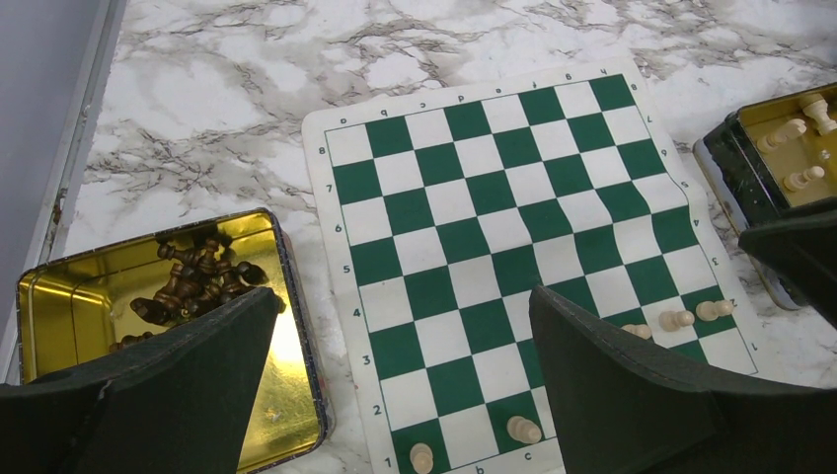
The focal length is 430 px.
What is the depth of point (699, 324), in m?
0.351
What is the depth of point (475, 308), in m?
0.344
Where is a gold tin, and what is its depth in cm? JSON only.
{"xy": [77, 291], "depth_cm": 31.5}
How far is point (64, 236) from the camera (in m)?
0.357
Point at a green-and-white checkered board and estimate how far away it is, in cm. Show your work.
Pixel: (503, 187)
Edge pixels: (340, 311), (713, 231)
Size in the image = √((713 - 340)² + (311 - 231)²) = 381 px
Actual size ≈ 33.2 cm
Distance = focal length × actual size / size in the image = 430 × 33.2 / 381 = 37.5 cm
